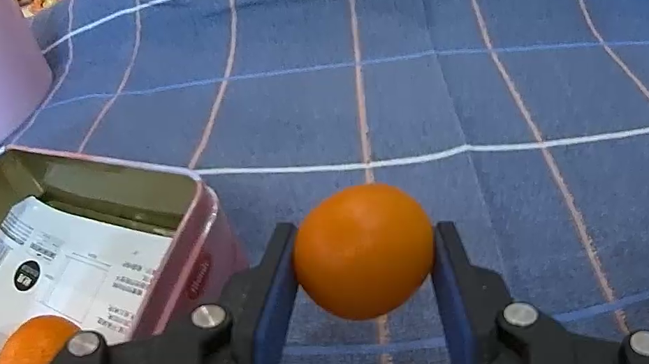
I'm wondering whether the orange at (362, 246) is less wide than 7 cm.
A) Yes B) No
A
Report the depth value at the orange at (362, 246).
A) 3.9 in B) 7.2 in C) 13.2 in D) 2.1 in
A
